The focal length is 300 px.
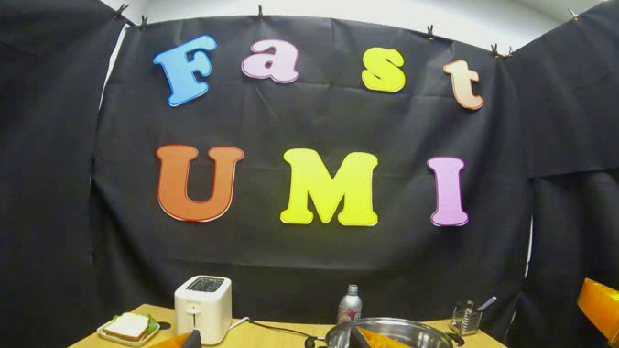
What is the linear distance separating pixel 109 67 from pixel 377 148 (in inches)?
46.96

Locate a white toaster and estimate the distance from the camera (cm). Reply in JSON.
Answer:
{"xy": [202, 309], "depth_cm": 57.3}

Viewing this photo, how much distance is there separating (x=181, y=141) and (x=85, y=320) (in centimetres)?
85.8

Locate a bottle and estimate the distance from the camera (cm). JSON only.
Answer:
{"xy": [349, 304], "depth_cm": 66.0}

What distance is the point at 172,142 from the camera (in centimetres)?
97.4

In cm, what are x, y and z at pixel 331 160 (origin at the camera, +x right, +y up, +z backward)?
(7.8, 5.5, -105.2)

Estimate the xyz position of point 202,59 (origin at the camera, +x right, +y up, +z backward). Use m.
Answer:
(-0.418, 0.543, -1.063)

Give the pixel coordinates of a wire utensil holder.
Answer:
(464, 319)

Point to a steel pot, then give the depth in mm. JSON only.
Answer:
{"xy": [416, 329], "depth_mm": 517}

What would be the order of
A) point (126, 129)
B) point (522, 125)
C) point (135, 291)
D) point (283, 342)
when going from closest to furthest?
point (283, 342)
point (135, 291)
point (126, 129)
point (522, 125)

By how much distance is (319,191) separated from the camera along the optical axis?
3.323ft

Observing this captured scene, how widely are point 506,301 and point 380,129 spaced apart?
96.3 cm

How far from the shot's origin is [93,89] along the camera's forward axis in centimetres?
90.3

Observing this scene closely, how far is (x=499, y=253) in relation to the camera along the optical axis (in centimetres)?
94.9

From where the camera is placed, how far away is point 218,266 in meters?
0.904

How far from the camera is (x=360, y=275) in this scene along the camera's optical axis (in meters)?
0.941

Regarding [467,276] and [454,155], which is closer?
[467,276]

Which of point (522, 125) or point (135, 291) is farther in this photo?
point (522, 125)

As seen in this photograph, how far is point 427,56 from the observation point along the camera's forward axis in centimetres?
122.1

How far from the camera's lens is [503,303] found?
901mm

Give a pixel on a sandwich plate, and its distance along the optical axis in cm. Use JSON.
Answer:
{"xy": [128, 327], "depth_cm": 51.8}

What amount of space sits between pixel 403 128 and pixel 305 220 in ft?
1.830
